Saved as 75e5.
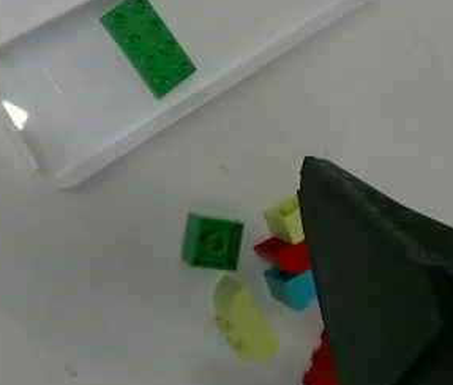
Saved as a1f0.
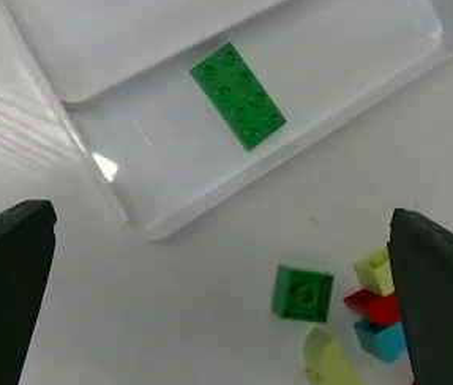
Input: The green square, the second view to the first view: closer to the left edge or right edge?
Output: Left edge
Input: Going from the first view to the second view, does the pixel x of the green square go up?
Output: Yes
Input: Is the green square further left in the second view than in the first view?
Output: No
